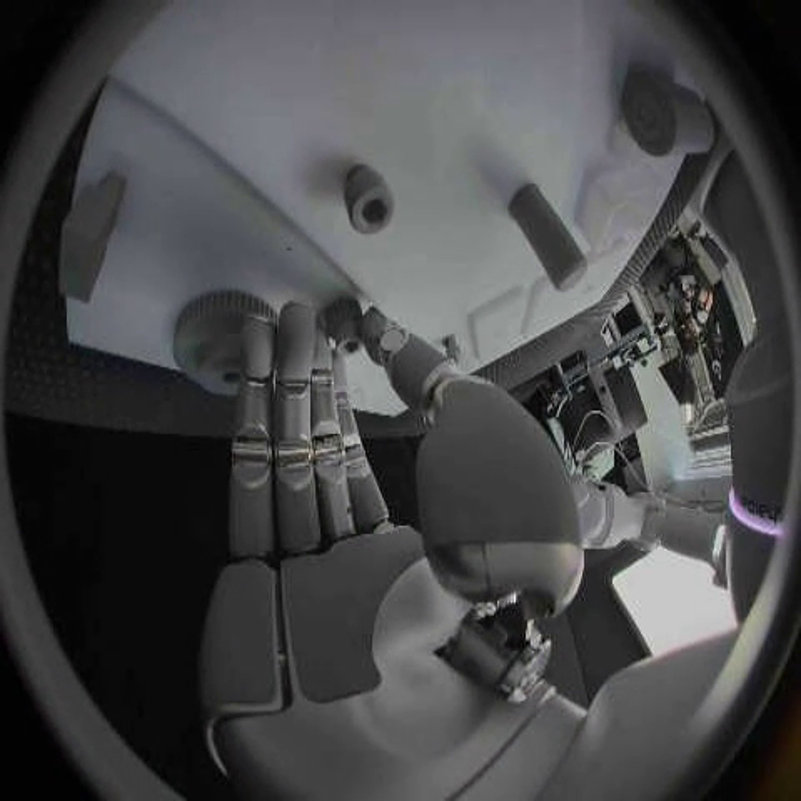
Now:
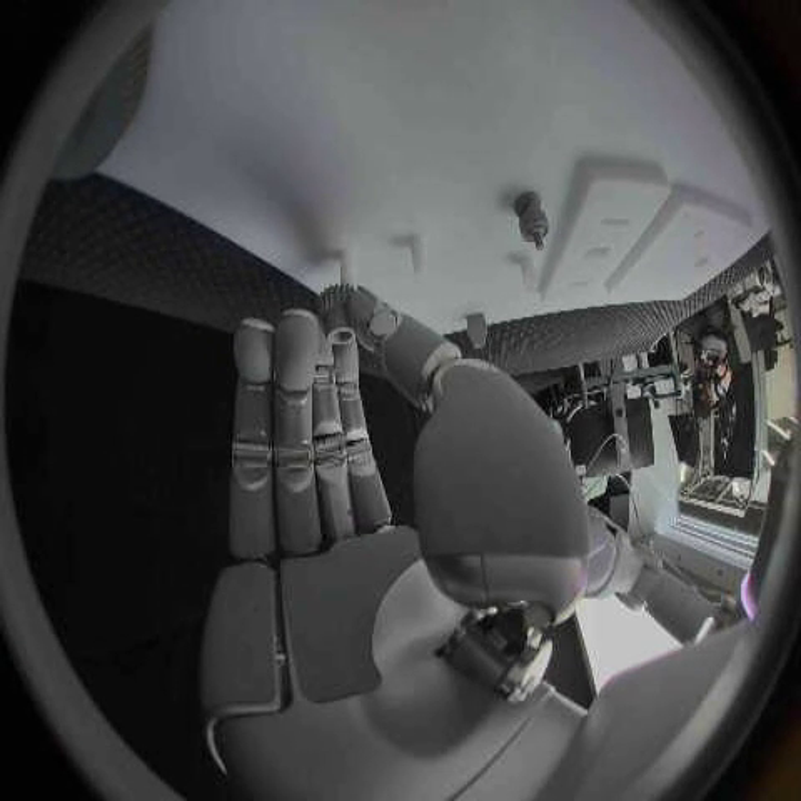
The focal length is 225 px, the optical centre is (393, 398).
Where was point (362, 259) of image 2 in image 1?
[368, 387]
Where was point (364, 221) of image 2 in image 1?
[368, 374]
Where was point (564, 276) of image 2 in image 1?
[487, 349]
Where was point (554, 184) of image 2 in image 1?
[459, 326]
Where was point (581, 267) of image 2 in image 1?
[496, 341]
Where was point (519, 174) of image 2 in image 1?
[439, 333]
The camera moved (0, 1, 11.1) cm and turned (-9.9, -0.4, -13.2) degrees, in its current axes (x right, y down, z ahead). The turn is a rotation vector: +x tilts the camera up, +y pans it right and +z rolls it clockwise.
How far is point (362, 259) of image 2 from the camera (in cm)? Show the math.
Same point in image 1: (368, 387)
Lens distortion: too large to triangulate
Estimated depth ≈ 12.3 cm
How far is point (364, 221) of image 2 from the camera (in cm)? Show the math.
Same point in image 1: (368, 374)
Lens distortion: too large to triangulate
Estimated depth ≈ 9.6 cm
